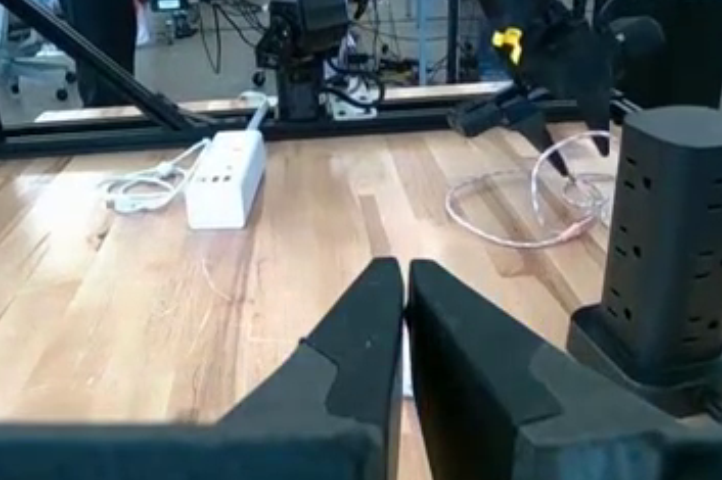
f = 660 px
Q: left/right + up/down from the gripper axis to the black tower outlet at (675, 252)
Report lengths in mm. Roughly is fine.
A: Go 142 mm to the right and 86 mm down.
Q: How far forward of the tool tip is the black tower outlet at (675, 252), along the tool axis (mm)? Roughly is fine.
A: The black tower outlet at (675, 252): 176 mm.
